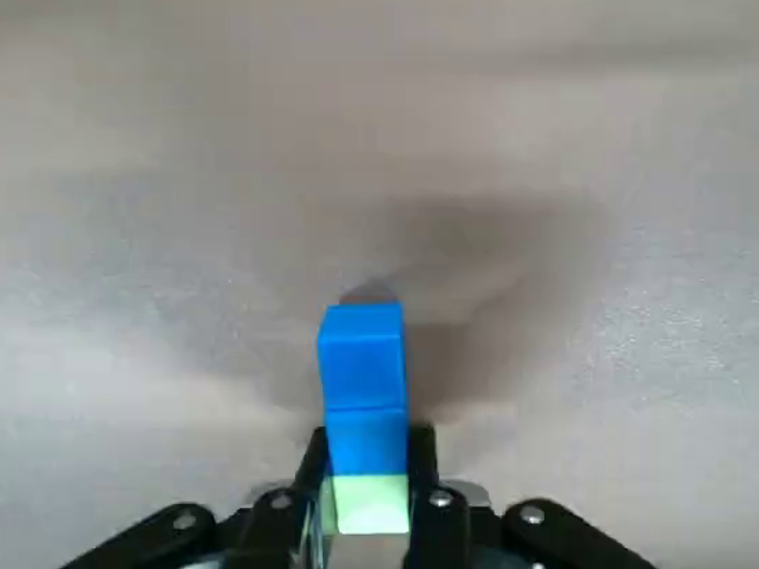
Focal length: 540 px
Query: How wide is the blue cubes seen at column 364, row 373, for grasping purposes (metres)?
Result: 0.020 m
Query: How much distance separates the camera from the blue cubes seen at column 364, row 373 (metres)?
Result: 0.122 m
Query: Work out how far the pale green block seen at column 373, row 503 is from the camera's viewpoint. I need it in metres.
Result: 0.132 m
